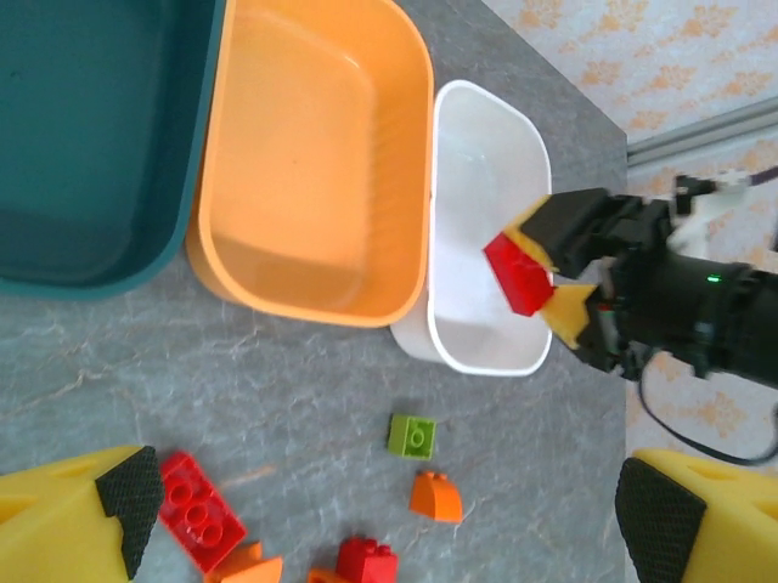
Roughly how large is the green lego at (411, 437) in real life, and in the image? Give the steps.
Physical size ≈ 3.2 cm
Edge pixels: (409, 456), (414, 417)
Size in the image = √((414 - 409)² + (456 - 417)²) = 39 px
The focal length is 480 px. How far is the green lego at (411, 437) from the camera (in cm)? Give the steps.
Distance from the camera = focal length × physical size / size in the image = 480 × 3.2 / 39 = 39.4 cm
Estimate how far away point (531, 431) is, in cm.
51.9
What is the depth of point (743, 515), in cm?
6.4
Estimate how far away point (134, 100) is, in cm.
29.2
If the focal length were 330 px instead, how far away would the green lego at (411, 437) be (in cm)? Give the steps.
Distance from the camera = focal length × physical size / size in the image = 330 × 3.2 / 39 = 27.1 cm
